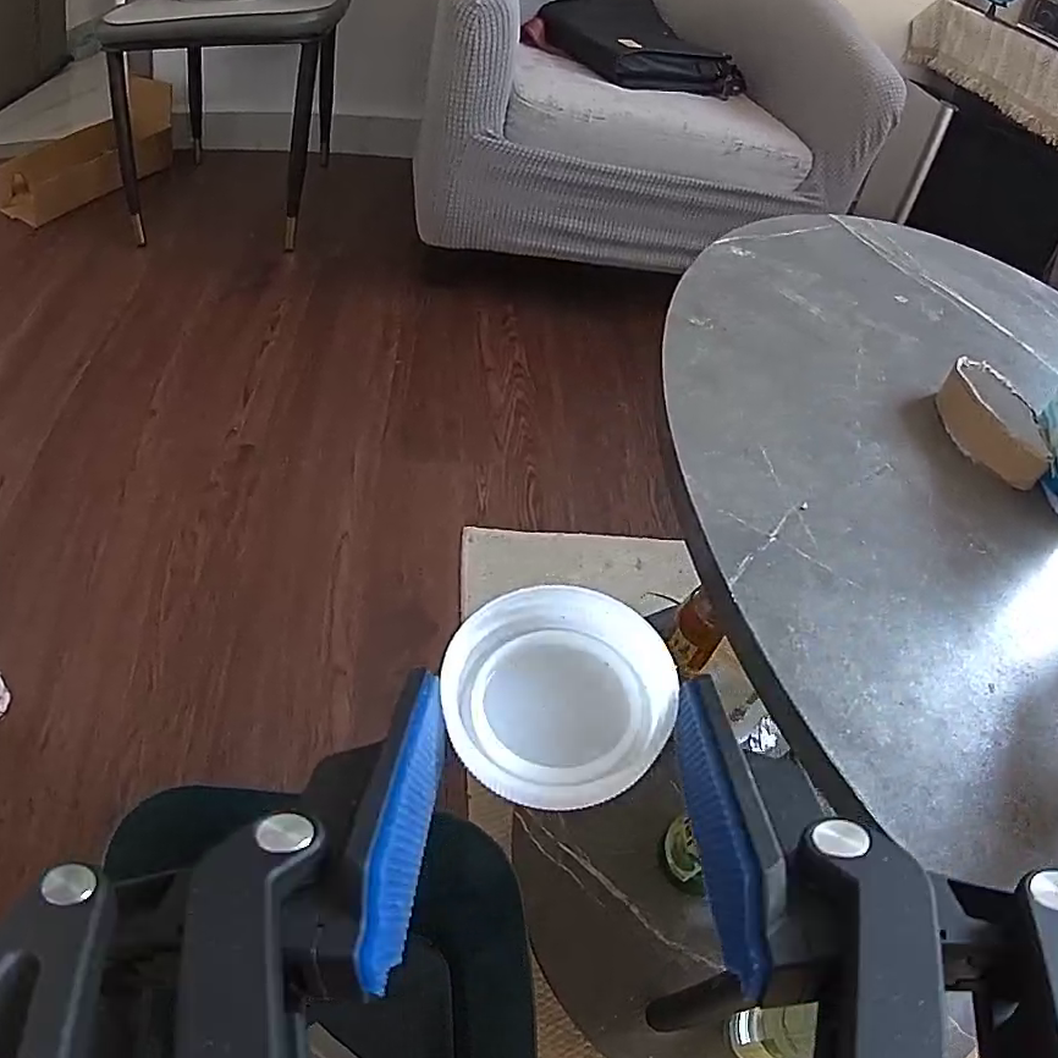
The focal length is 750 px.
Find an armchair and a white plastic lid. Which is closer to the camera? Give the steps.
Armchair: pixel (637, 98), depth ≈ 100.6 cm
White plastic lid: pixel (557, 714), depth ≈ 12.1 cm
Depths: 12.1 < 100.6
Closer: white plastic lid
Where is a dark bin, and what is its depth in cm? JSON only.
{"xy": [383, 1037], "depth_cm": 47.3}
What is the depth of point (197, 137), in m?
1.360
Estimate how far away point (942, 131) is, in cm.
128.2
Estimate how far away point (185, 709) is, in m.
0.641
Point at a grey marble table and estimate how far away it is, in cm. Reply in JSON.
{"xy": [871, 452], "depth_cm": 24.5}
